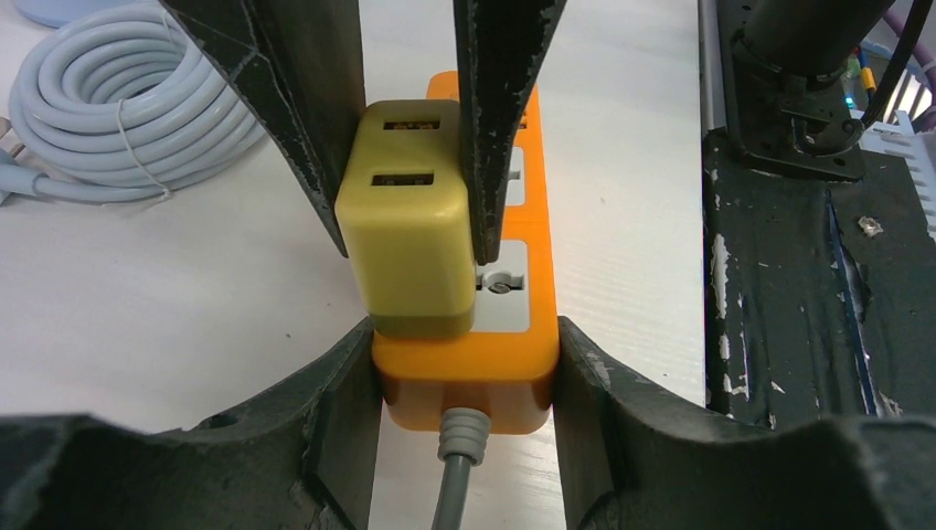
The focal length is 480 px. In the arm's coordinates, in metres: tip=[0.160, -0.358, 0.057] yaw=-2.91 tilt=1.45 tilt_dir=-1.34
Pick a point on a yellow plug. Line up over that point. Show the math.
Yellow plug: at (401, 204)
Where the gripper would land: (469, 326)
Error right in the image ≈ -0.014 m
Error up in the image ≈ -0.007 m (as if seen from straight overhead; perspective puts the point's pixel above the landing spot)
Image right, in the arm's axes = (cos(yaw), sin(yaw)) = (cos(-2.91), sin(-2.91)) = (-0.973, -0.230)
Image up, in the arm's axes = (-sin(yaw), cos(yaw)) = (0.230, -0.973)
Move = error right * image right + error up * image up = -0.014 * (-0.973, -0.230) + (-0.007) * (0.230, -0.973) = (0.012, 0.010) m
Goal = tip + move = (0.160, -0.358) + (0.012, 0.010) = (0.172, -0.348) m
Length of the move = sqrt(0.012^2 + 0.010^2) = 0.016 m
Lined up before moving (within 0.02 m)? 0.016 < 0.02, so yes
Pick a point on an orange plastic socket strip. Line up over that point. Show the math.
Orange plastic socket strip: at (479, 370)
Where the gripper would land: (469, 326)
Error right in the image ≈ 0.002 m
Error up in the image ≈ -0.024 m
Image right, in the arm's axes = (cos(yaw), sin(yaw)) = (cos(-2.91), sin(-2.91)) = (-0.973, -0.230)
Image up, in the arm's axes = (-sin(yaw), cos(yaw)) = (0.230, -0.973)
Move = error right * image right + error up * image up = 0.002 * (-0.973, -0.230) + (-0.024) * (0.230, -0.973) = (-0.007, 0.023) m
Goal = tip + move = (0.160, -0.358) + (-0.007, 0.023) = (0.153, -0.335) m
Length of the move = sqrt((-0.007)^2 + 0.023^2) = 0.024 m
Lined up before moving (within 0.02 m)? 0.024 >= 0.02, so no
